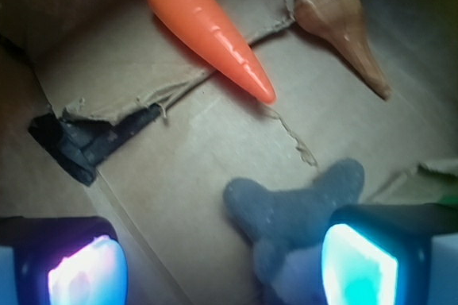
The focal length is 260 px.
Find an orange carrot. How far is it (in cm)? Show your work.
Location: (179, 1)
Edges: (196, 53), (230, 21)
Size in the image = sqrt((230 - 196)^2 + (53 - 21)^2) = 47 px
Real size: about 2.2 cm
Depth = focal length * real size / size in the image = 260 * 2.2 / 47 = 12.2 cm
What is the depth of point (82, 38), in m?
0.157
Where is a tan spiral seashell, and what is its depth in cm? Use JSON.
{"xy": [328, 9], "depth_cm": 12.4}
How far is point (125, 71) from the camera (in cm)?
14.8
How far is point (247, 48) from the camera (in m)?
0.122
